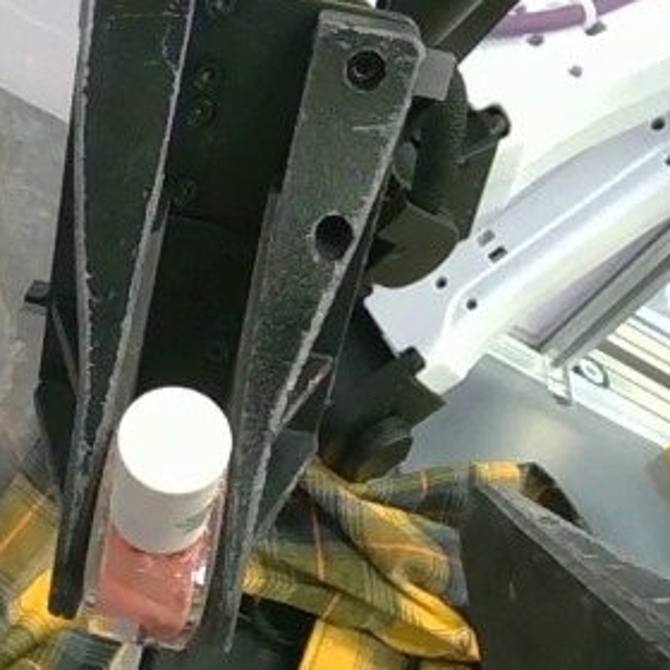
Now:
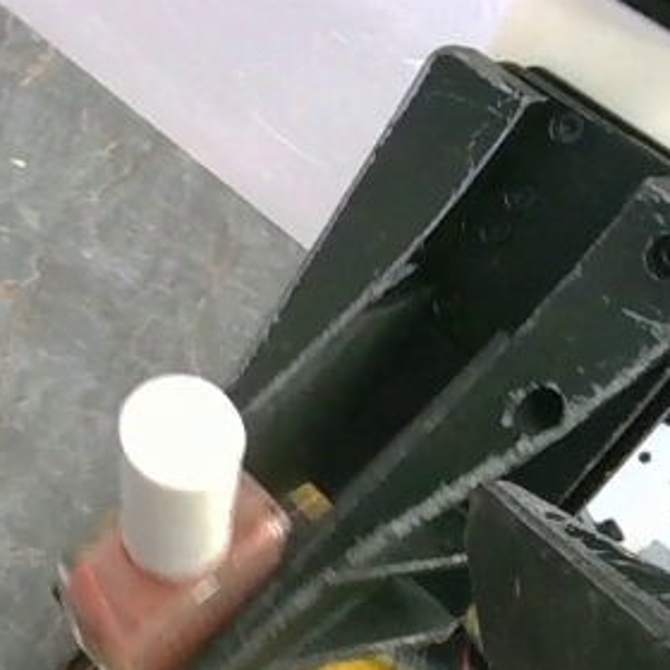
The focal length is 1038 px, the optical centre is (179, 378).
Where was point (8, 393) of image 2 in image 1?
out of view
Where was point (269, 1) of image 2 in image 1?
out of view
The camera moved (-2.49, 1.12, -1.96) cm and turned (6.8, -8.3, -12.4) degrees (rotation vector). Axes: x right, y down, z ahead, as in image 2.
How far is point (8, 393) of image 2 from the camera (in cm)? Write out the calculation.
In image 1: out of view, so can't triangulate
Depth by eye ≈ 57.8 cm
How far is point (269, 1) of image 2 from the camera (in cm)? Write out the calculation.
In image 1: out of view, so can't triangulate
Depth by eye ≈ 77.6 cm
